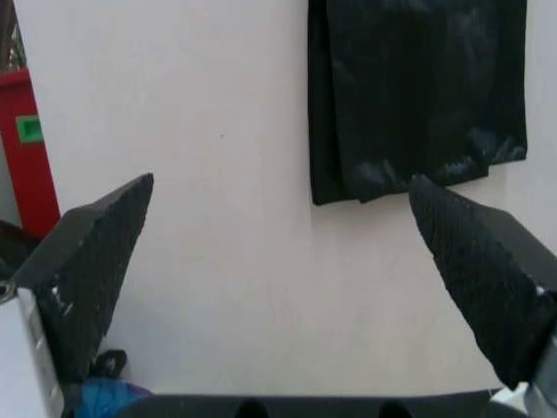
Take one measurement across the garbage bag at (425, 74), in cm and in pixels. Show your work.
Actual size ≈ 32.1 cm
Edge pixels: (309, 74), (523, 74)
Size in the image = 523 - 309 = 214 px
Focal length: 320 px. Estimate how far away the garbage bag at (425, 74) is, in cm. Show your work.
Depth = focal length × actual size / size in the image = 320 × 32.1 / 214 = 48.0 cm
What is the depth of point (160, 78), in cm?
47.8
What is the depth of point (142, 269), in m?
0.558
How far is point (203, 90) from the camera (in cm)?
48.6
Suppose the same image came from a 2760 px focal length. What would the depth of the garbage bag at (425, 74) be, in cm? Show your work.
Depth = focal length × actual size / size in the image = 2760 × 32.1 / 214 = 414.0 cm
